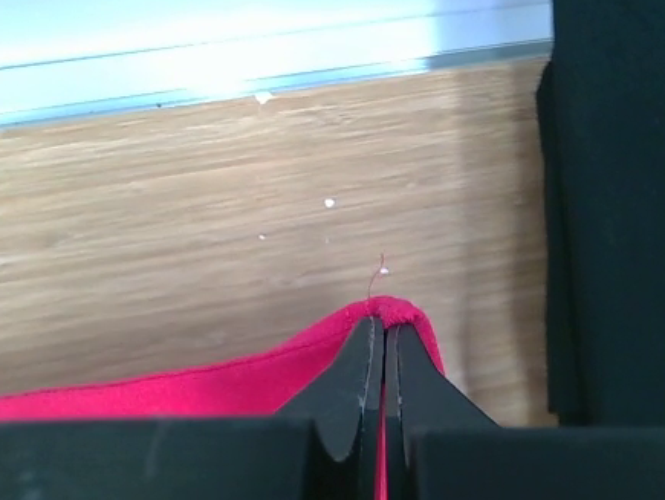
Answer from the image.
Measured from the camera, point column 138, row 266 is 252 mm away.
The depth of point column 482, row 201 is 258 mm.
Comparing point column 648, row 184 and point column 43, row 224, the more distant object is point column 43, row 224.
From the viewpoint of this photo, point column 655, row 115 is 179 mm away.
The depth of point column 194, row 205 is 258 mm.
